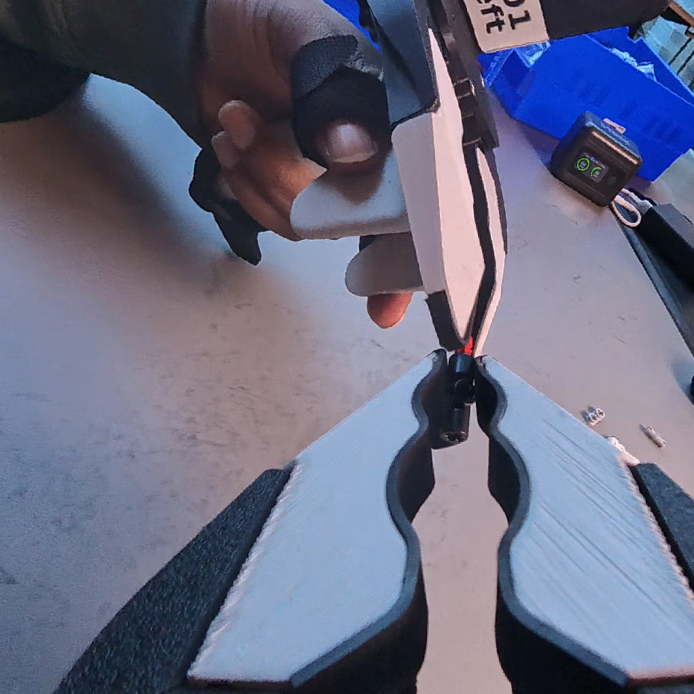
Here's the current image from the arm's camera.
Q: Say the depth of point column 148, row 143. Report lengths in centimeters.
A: 32.2
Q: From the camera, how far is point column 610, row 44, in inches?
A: 30.3
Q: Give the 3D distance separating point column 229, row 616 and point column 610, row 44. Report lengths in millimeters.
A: 922
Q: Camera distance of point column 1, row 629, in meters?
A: 0.158
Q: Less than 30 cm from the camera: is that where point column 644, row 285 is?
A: No
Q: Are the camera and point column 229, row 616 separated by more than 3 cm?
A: Yes
